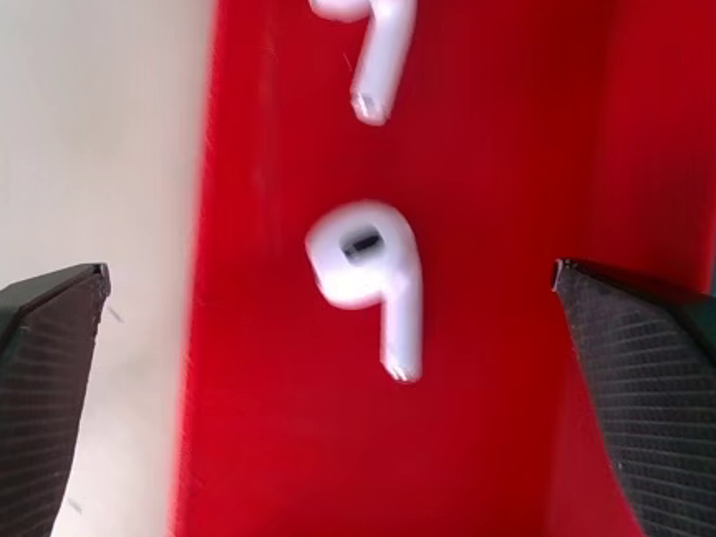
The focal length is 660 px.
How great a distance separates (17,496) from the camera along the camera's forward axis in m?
0.068

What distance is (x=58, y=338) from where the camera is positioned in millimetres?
79

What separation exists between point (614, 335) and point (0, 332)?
0.244 feet

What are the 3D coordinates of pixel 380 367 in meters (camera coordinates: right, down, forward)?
(0.005, 0.023, 0.154)

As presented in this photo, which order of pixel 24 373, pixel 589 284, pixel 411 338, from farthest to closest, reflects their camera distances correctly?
pixel 411 338 > pixel 589 284 > pixel 24 373

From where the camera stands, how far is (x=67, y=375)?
82mm

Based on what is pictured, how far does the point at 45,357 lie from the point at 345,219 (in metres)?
0.082

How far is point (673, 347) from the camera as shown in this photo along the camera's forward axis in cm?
7.5

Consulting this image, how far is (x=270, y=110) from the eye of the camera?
0.485 ft

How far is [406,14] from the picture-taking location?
13.7 cm

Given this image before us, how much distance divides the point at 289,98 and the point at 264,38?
0.048ft

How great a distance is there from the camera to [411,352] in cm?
14.2

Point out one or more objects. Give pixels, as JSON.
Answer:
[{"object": "red tray", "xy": [512, 378]}]

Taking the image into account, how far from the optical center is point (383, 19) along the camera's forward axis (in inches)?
5.39

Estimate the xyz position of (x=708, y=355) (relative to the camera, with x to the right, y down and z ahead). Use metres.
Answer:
(0.036, 0.009, 0.071)

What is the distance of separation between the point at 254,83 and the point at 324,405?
0.075 m

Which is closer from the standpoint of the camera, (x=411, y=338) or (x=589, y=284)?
(x=589, y=284)
